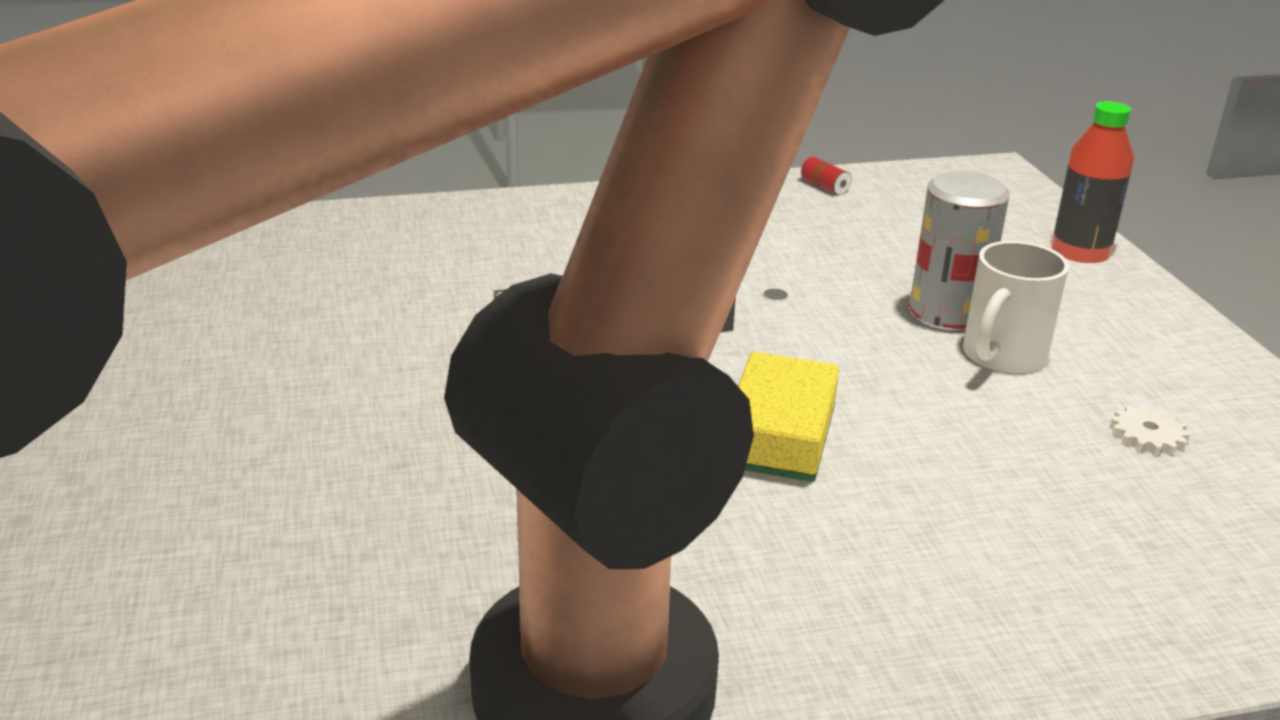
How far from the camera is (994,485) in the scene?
0.882 m

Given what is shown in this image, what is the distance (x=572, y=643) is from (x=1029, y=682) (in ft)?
0.897

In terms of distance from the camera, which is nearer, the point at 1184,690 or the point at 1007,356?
the point at 1184,690

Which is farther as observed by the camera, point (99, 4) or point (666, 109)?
point (99, 4)

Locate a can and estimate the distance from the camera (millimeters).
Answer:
[954, 245], 1024 millimeters

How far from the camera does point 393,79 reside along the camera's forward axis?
1.362ft

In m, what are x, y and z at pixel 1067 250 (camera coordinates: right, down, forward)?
(0.403, -0.103, 1.187)

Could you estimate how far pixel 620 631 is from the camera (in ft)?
2.084

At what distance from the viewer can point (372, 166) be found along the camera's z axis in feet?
1.430

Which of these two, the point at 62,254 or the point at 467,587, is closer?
the point at 62,254

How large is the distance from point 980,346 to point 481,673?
1.620ft

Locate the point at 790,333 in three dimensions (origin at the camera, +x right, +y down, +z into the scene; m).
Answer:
(0.127, -0.022, 1.058)

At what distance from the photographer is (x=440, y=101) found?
1.415 feet

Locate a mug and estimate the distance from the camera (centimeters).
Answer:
(1015, 306), 98.2 centimeters

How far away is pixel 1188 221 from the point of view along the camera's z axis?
9.498 ft

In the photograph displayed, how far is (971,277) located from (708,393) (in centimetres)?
53.4

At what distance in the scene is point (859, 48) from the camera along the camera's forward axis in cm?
395.8

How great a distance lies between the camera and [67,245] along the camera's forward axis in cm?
35.1

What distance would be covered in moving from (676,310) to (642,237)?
36mm
